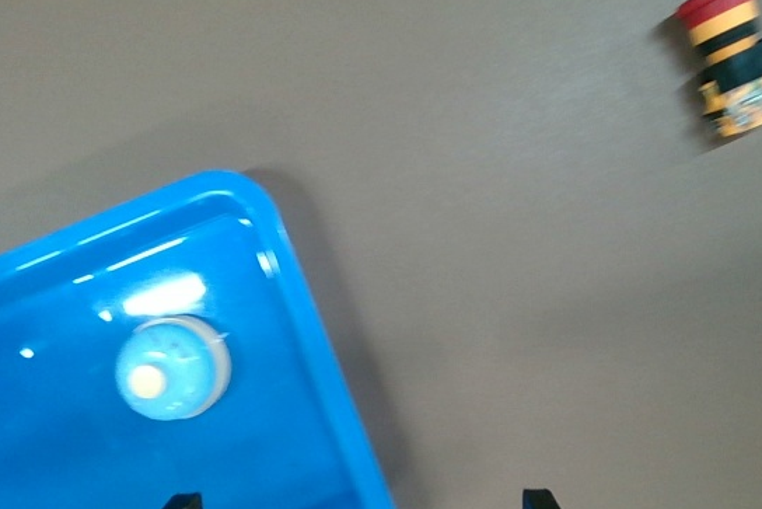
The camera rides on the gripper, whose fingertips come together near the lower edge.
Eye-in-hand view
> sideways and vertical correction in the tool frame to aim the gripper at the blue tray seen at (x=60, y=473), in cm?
21.2cm left, then 7.6cm down.
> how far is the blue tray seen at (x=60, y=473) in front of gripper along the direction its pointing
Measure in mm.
189mm.
